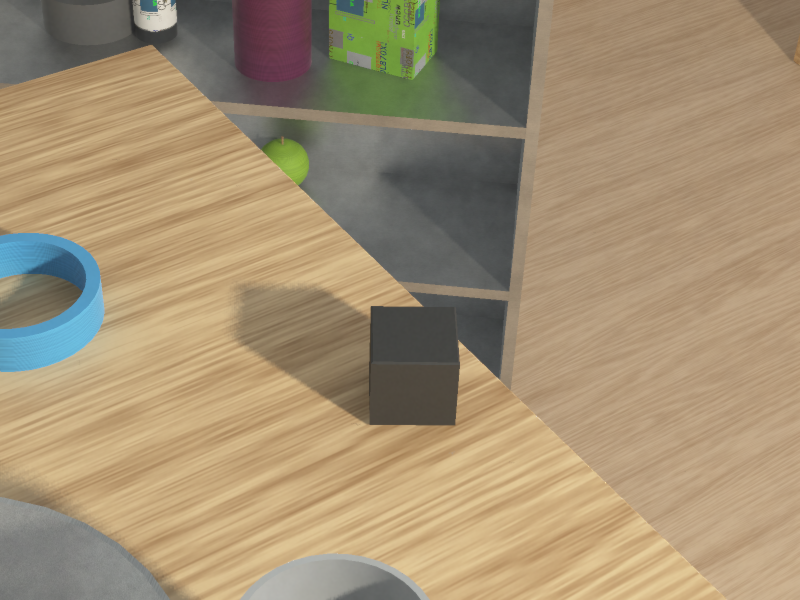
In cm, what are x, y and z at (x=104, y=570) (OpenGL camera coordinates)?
(-13.1, -11.9, -66.1)

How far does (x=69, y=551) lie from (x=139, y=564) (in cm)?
3.9

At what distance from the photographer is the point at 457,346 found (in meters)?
0.766

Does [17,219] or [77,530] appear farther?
[17,219]

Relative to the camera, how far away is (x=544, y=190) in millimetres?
2181

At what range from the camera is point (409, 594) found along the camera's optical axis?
58.4 cm

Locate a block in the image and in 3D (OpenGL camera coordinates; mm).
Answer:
(413,366), at (7, -34, -756)

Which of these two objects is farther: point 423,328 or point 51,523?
point 423,328

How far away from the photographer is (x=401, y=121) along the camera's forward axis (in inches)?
59.74

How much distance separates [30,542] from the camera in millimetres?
675

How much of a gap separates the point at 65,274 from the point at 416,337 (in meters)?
0.225

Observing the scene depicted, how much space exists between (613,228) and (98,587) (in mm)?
1535

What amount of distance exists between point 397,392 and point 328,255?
0.150 meters

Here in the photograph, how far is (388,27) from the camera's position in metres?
1.540

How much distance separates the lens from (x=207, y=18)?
1.652 meters

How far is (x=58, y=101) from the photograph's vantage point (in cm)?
100.9

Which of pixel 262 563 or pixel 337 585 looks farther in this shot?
pixel 262 563

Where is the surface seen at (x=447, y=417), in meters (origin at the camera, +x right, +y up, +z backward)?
(0.025, -0.061, -0.780)
